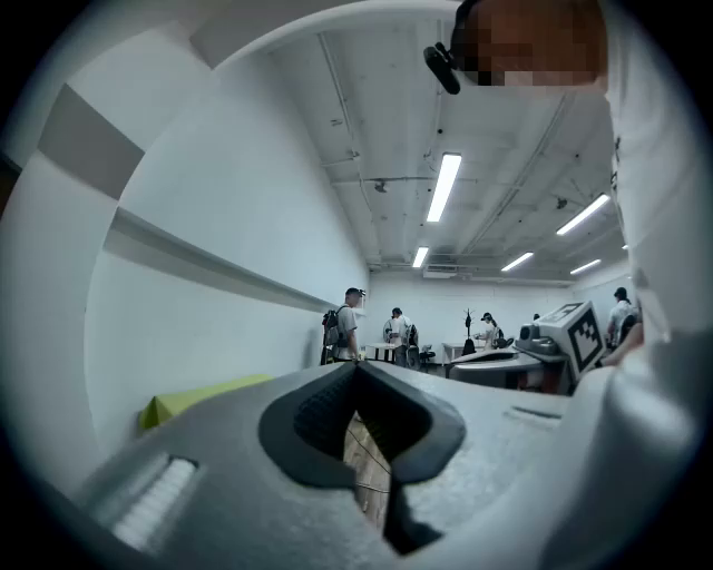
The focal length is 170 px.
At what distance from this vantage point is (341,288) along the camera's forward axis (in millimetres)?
2688

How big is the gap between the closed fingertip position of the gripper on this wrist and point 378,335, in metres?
5.01

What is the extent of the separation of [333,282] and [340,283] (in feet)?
0.89

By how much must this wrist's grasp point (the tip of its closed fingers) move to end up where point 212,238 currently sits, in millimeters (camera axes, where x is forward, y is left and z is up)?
(563, 727, 268)

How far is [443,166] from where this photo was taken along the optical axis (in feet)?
4.73

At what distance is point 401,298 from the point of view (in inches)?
196.46

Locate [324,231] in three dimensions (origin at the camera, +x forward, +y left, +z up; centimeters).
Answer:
(200.9, 39.5, 62.9)

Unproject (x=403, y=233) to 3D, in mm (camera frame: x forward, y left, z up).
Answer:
(3671, -1069, 1107)

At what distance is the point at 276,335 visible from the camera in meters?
1.39

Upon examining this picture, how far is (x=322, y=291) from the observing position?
200.8 centimetres

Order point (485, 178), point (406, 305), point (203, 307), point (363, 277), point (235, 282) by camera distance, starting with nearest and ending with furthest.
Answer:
point (203, 307) < point (235, 282) < point (485, 178) < point (363, 277) < point (406, 305)

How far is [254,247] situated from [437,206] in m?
2.22

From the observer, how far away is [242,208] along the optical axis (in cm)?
84.0

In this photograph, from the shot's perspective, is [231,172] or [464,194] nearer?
[231,172]

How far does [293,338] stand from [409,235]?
10.761 ft

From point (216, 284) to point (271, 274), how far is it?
0.38m

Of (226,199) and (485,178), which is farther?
(485,178)

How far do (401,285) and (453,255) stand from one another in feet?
5.87

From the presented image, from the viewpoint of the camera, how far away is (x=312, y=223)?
5.610ft

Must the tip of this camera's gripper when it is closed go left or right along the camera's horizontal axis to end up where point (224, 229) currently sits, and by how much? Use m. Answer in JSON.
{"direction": "left", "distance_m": 0.711}

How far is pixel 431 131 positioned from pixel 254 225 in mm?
2088

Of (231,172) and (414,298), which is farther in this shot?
(414,298)

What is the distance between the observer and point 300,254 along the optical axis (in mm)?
1514

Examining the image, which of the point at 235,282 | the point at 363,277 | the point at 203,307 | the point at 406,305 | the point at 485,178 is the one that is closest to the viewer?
the point at 203,307

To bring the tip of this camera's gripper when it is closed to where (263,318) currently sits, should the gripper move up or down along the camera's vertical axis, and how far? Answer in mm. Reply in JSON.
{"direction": "down", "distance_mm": 248}

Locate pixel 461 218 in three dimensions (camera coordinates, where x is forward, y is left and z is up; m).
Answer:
(3.032, -2.167, 1.305)

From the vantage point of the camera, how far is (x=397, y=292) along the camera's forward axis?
5.07 metres
